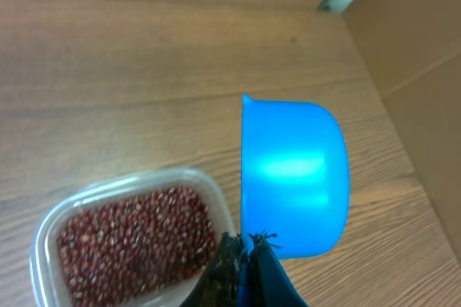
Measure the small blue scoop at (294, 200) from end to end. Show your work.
Actual size: about 7.0 cm
Edge pixels: (294, 257), (296, 102)
Apparent size = sqrt((296 - 294)^2 + (257 - 102)^2) = 155 px
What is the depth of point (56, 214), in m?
0.22
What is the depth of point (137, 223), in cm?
26.8
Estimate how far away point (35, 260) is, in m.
0.20
